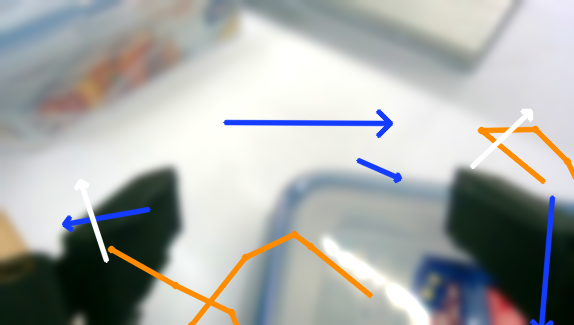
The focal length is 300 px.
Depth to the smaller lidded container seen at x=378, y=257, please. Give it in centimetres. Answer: 14.6 centimetres.
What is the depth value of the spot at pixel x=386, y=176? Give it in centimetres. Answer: 16.9 centimetres.
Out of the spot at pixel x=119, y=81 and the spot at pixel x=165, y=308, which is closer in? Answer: The spot at pixel x=165, y=308.
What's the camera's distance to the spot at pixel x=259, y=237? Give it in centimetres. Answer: 15.3 centimetres.
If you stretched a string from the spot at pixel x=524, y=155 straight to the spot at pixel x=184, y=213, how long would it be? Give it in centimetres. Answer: 20.2 centimetres.
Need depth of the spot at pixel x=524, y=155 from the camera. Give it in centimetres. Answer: 17.5 centimetres.
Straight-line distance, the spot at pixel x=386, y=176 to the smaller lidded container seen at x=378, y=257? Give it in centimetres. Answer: 4.7 centimetres.
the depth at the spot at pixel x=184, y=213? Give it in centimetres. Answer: 16.1 centimetres.
